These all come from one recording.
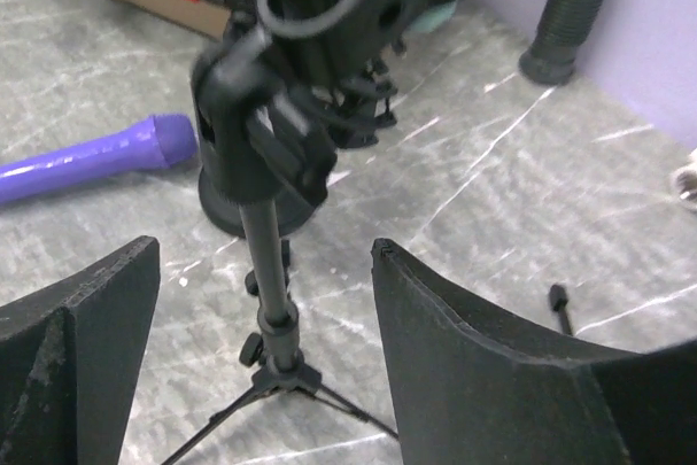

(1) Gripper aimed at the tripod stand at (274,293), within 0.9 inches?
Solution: no
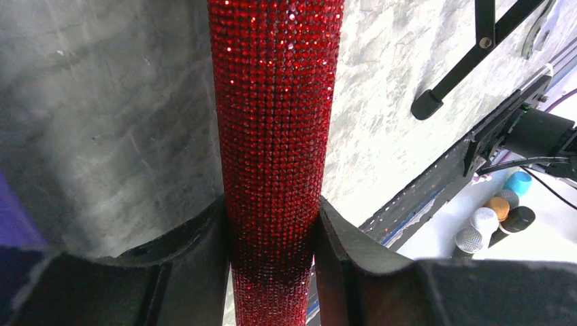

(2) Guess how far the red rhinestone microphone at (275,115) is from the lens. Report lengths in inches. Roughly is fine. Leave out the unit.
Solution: 3
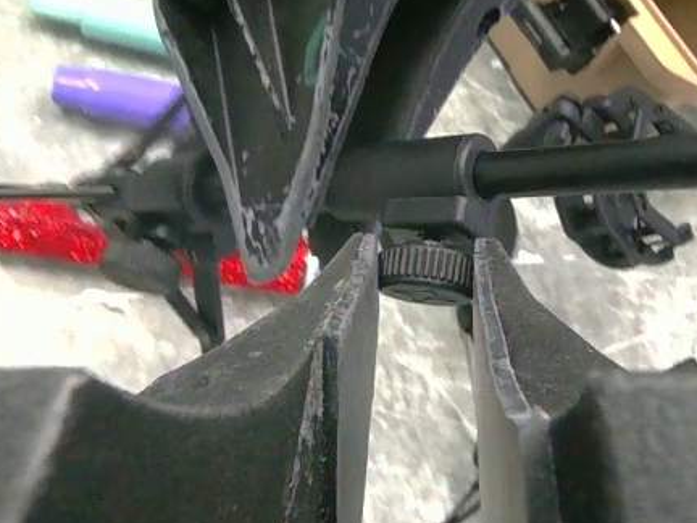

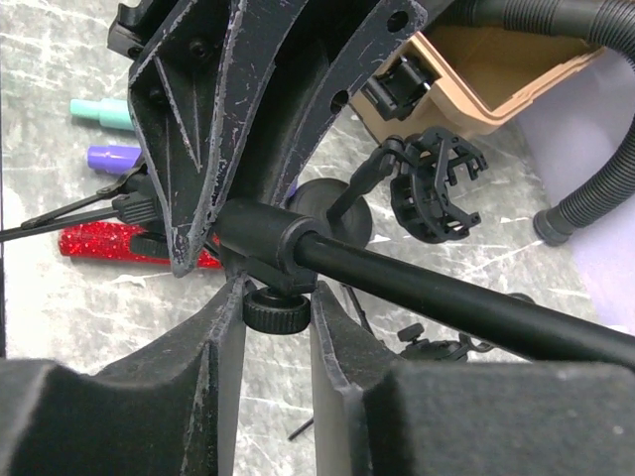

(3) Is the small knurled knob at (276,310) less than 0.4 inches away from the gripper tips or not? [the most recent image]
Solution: no
